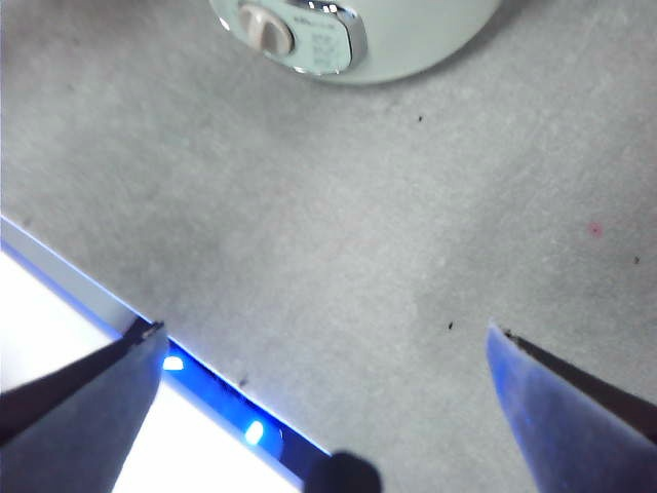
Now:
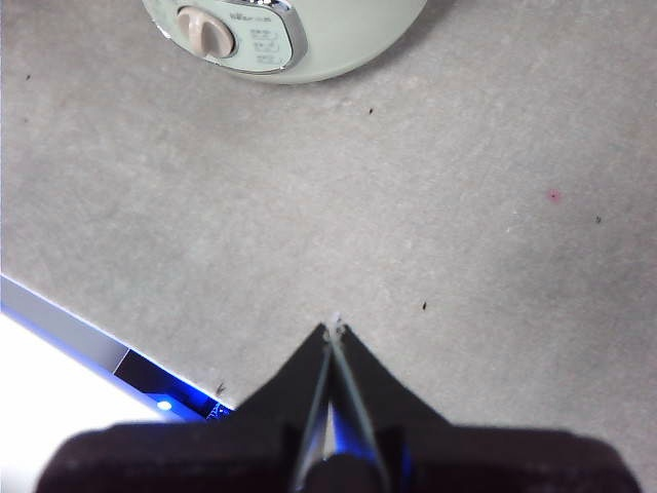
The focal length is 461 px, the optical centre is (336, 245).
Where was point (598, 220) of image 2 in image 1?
[637, 260]
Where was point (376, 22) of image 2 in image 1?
[441, 33]
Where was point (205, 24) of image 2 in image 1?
[267, 23]
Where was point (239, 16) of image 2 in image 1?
[303, 20]
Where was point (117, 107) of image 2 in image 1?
[164, 85]
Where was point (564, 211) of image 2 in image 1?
[603, 246]
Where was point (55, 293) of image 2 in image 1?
[92, 268]
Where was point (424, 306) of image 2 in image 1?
[450, 326]
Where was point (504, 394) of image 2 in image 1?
hidden
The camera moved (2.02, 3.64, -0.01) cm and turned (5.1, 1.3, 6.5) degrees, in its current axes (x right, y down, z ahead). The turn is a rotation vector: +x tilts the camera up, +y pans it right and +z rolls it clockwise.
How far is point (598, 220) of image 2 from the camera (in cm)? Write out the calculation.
Match in image 1: (637, 260)
Lens distortion: small
Corrected for the turn = (637, 260) rotated by (-5.1, -1.3, -6.5) degrees = (625, 267)
Disparity in y = 267 - 220 = 47 px
Pixels from centre = 267 - 245 = 22 px
Depth = (focal length * move down - pixels from centre * move ahead) / disparity = (461 * 3.64 - 22 * (-0.01)) / 47 = (1678.04 - (-0.22)) / 47 = 1678.26 / 47 = 35.7 cm
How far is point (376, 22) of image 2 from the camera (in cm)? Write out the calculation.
Match in image 1: (441, 33)
Lens distortion: small
Corrected for the turn = (441, 33) rotated by (-5.1, -1.3, -6.5) degrees = (405, 72)
Disparity in y = 72 - 22 = 50 px
Pixels from centre = 72 - 245 = -173 px
Depth = (focal length * move down - pixels from centre * move ahead) / disparity = (461 * 3.64 - (-173) * (-0.01)) / 50 = (1678.04 - 1.73) / 50 = 1676.31 / 50 = 33.5 cm
